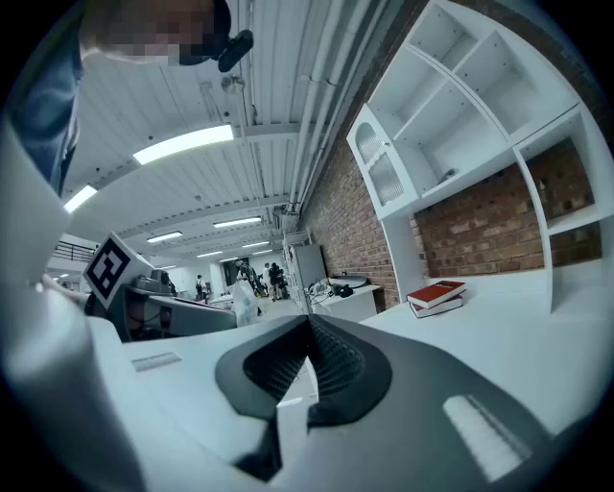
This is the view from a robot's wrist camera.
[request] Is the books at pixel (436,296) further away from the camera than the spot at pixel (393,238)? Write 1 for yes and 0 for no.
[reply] 0
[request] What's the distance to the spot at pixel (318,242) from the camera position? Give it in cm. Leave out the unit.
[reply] 305.0
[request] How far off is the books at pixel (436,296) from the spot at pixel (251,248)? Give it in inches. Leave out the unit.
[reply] 175.1
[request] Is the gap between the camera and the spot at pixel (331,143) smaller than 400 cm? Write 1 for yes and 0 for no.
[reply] 1
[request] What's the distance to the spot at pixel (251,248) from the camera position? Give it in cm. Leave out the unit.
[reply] 428.8
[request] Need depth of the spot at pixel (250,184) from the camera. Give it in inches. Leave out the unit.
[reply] 106.0
